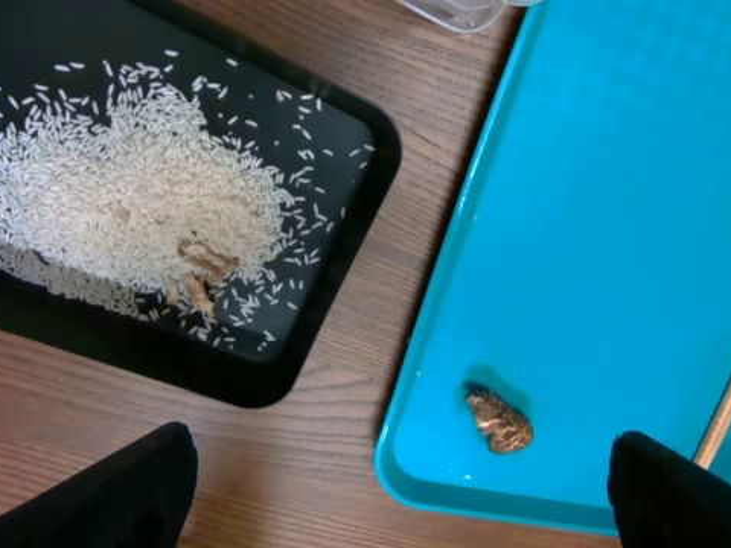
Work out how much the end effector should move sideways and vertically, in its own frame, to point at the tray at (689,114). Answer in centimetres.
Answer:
right: 18.0 cm, then up: 2.6 cm
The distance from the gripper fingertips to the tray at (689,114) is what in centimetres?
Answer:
31.2 cm
